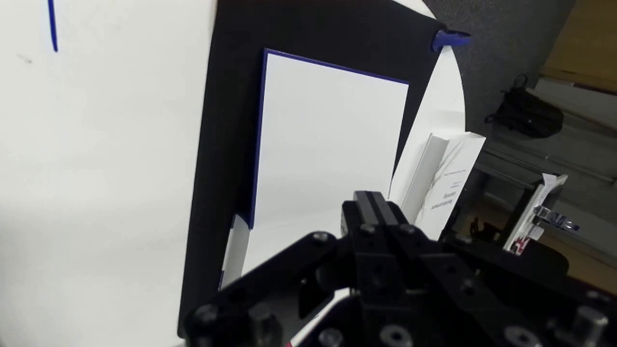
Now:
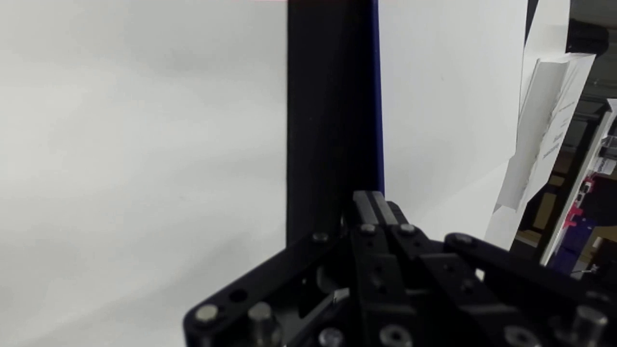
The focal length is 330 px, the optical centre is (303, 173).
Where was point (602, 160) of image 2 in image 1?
[532, 226]
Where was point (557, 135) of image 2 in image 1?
[448, 193]
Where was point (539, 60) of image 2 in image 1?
[432, 133]
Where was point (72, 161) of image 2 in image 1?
[64, 149]
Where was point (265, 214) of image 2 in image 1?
[174, 200]
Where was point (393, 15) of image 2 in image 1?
[276, 98]
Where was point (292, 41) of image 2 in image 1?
[204, 105]
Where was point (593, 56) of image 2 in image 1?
[483, 138]
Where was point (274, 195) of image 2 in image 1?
[183, 190]
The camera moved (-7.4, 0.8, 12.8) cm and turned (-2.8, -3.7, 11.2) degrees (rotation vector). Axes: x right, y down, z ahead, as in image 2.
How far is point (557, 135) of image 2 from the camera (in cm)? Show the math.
Match in image 1: (448, 193)
Lens distortion: small
Corrected for the turn = (448, 193) rotated by (2.8, 3.7, -11.2) degrees = (474, 146)
Shift in x = 474 - 557 = -83 px
Pixels from centre = 474 - 303 = 171 px
Depth = (focal length * move right - pixels from centre * move ahead) / shift = (330 * (-7.4) - 171 * 12.8) / (-83) = (-2442 - 2188.8) / (-83) = -4630.8 / (-83) = 55.8 cm
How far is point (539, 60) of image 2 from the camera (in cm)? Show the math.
Match in image 1: (432, 133)
Lens distortion: small
Corrected for the turn = (432, 133) rotated by (2.8, 3.7, -11.2) degrees = (446, 88)
Shift in x = 446 - 539 = -93 px
Pixels from centre = 446 - 303 = 143 px
Depth = (focal length * move right - pixels from centre * move ahead) / shift = (330 * (-7.4) - 143 * 12.8) / (-93) = (-2442 - 1830.4) / (-93) = -4272.4 / (-93) = 45.9 cm
